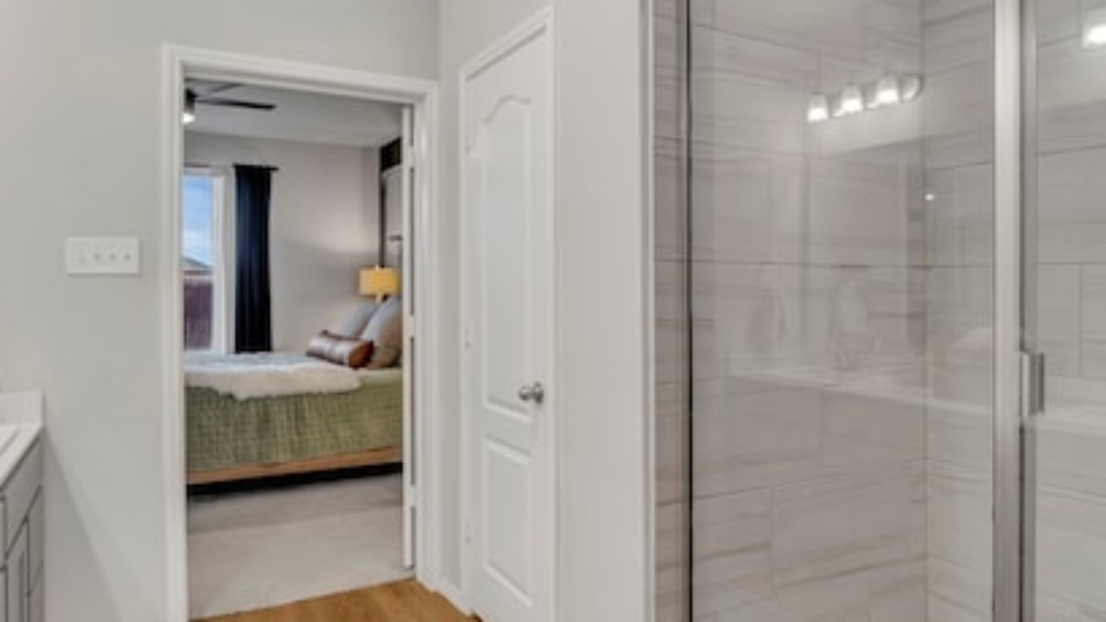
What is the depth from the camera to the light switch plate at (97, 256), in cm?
248.0
